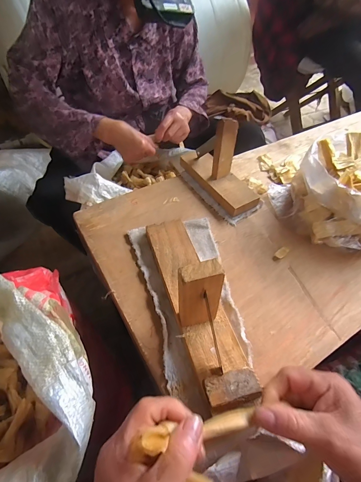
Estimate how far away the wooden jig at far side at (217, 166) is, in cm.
47.6
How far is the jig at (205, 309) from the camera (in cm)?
32.3
